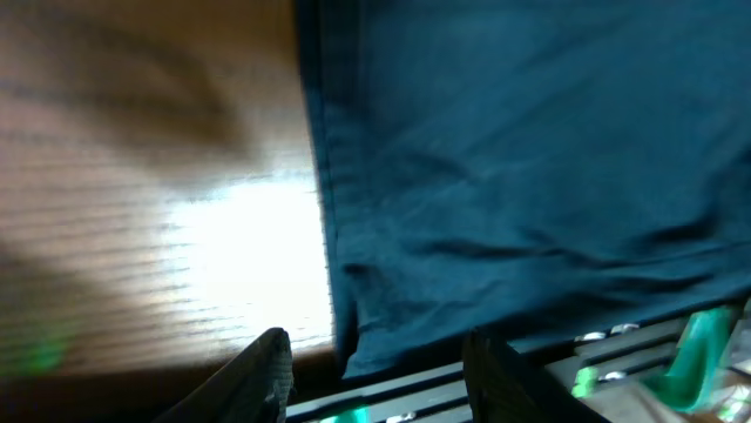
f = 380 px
Query: Is the navy garment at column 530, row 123 located on the left relative to the gripper in this image?
A: No
B: Yes
Result: A: No
Query: Is the navy garment still farther away than 38 mm along the line the tool tip is pointing?
A: Yes
B: No
Result: A: Yes
